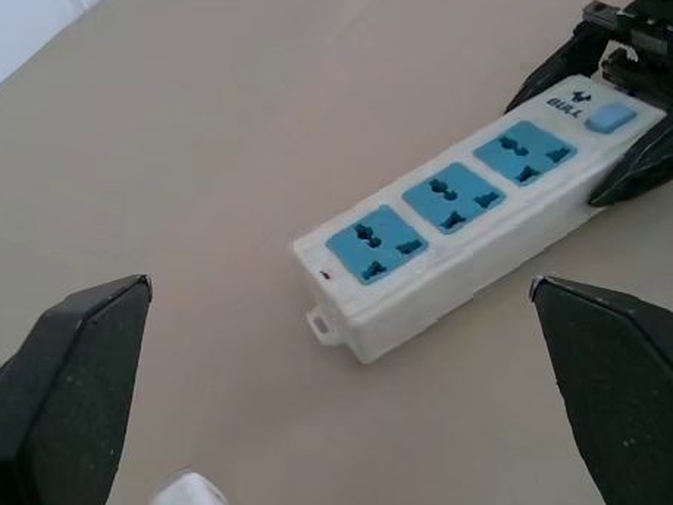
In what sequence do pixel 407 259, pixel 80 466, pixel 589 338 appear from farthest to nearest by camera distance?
pixel 407 259 → pixel 589 338 → pixel 80 466

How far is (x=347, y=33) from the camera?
0.460m

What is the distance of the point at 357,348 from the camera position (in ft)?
0.827

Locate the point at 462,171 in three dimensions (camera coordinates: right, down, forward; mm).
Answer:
(58, -38, 277)

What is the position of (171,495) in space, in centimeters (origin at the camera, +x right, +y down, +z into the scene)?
(-6.1, 9.0, 20.7)

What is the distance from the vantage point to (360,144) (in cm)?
36.2

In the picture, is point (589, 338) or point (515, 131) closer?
point (589, 338)

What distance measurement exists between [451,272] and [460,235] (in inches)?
0.65

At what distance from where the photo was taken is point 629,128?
0.883ft

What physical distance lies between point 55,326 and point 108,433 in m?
0.018

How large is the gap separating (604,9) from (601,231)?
0.116 meters

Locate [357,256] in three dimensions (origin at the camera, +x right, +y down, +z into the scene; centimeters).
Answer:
(0.9, 0.2, 25.7)

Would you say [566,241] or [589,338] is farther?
[566,241]

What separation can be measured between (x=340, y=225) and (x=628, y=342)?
0.200 meters

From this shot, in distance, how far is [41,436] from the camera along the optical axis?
5.8cm

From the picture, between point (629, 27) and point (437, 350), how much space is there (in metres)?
0.181

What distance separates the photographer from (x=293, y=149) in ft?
1.240

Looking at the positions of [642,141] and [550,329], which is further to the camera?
[642,141]

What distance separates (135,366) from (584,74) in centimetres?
30.1

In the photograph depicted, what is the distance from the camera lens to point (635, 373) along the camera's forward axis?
7.6 cm

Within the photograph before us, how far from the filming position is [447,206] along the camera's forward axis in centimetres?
26.5

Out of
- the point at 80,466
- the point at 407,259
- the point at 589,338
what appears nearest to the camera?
the point at 80,466

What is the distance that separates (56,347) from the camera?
2.61 inches
